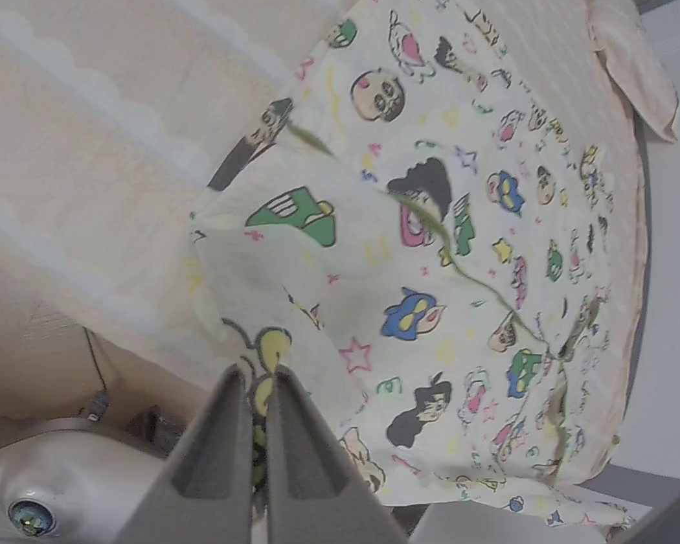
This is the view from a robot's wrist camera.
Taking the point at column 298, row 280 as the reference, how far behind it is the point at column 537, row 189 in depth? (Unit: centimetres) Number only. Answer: 16.2
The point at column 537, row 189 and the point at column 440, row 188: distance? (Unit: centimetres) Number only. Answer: 17.8
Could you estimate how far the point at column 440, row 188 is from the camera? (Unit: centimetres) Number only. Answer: 23.3
